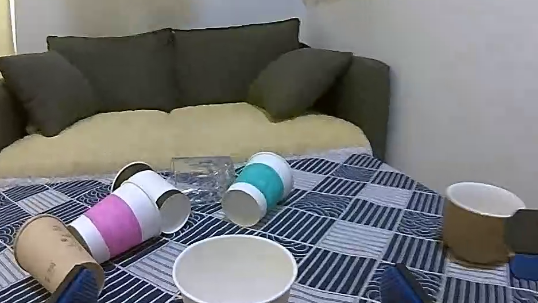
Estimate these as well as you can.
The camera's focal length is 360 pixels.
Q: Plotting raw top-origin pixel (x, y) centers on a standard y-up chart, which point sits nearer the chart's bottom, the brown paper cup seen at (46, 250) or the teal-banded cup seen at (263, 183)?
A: the teal-banded cup
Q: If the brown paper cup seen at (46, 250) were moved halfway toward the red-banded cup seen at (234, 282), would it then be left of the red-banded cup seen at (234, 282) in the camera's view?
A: yes
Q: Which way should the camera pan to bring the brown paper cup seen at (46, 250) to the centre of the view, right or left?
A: left
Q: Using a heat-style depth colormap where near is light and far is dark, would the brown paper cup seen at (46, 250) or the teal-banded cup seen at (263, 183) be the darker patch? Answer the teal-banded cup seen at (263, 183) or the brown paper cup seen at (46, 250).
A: the teal-banded cup
